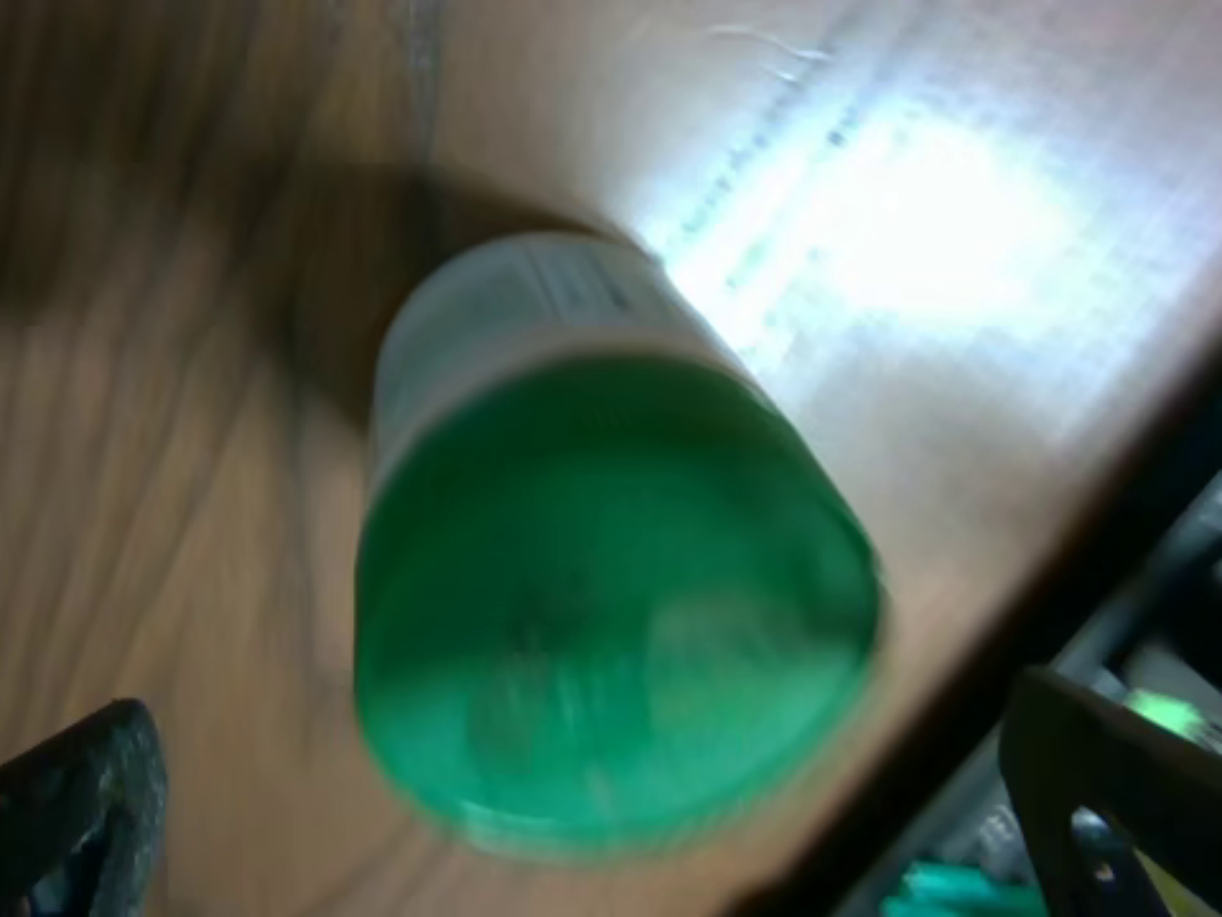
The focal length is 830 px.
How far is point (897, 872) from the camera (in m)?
0.25
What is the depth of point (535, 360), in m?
0.10
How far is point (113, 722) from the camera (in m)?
0.09
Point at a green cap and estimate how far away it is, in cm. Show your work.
Pixel: (619, 584)
Opposite edges: (380, 756), (816, 465)
Span in pixels = sqrt((816 - 380)^2 + (756 - 465)^2) = 524 px
Real span ≈ 6.0 cm
Depth = focal length * real span / span in pixels = 830 * 6.0 / 524 = 9.5 cm
